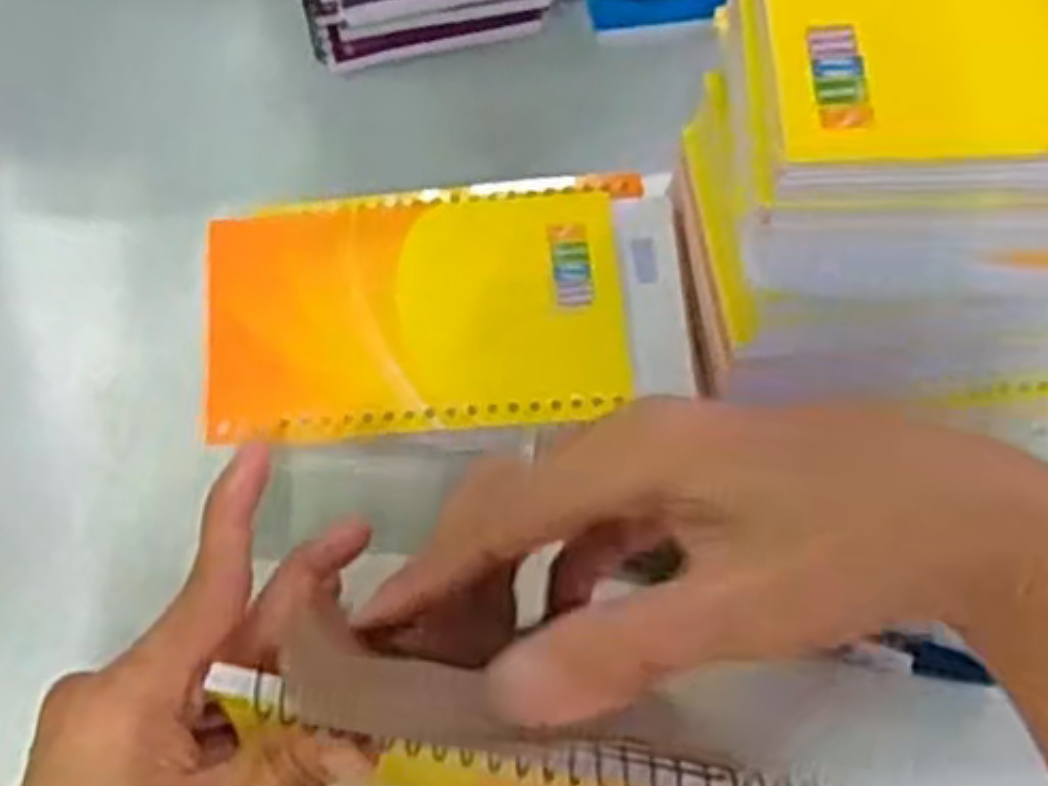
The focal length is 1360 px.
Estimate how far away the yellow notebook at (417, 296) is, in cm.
43.2
